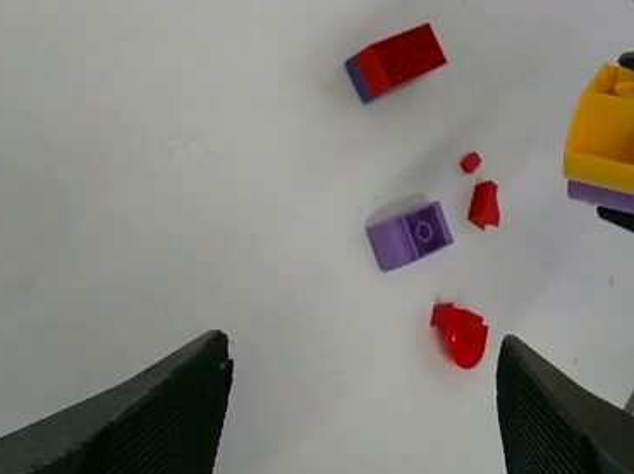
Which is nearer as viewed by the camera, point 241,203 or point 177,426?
point 177,426

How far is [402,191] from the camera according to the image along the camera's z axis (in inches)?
18.64

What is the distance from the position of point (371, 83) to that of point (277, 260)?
5.40 inches

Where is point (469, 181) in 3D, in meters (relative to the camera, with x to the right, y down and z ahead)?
(0.119, -0.043, 0.514)

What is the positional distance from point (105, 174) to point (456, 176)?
25.8 cm

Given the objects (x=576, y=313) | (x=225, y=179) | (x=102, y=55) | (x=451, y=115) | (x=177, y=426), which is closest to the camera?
(x=177, y=426)

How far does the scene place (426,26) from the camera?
472 mm

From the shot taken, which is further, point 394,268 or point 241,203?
point 394,268

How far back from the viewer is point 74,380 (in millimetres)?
336

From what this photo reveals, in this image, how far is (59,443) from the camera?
0.087 metres

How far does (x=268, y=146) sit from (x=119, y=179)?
3.75 inches

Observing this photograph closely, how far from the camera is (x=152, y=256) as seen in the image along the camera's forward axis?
0.369 metres

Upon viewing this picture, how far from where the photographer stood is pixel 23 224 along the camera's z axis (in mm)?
338

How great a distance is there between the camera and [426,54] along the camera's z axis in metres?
0.468

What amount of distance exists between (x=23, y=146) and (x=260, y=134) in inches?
5.23

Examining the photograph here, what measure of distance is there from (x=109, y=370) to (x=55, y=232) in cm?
7.3

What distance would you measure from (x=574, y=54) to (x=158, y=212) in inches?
17.49

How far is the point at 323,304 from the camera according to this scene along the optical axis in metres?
0.420

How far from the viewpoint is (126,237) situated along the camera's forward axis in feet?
1.192

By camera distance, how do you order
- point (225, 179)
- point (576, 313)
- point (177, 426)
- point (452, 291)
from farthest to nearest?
point (576, 313) → point (452, 291) → point (225, 179) → point (177, 426)

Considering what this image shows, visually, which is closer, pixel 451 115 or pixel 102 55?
pixel 102 55

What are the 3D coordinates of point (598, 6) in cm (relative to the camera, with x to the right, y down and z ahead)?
(28.6, -23.5, 66.3)

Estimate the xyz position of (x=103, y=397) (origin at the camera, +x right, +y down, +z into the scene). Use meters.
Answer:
(-0.032, 0.025, 0.106)
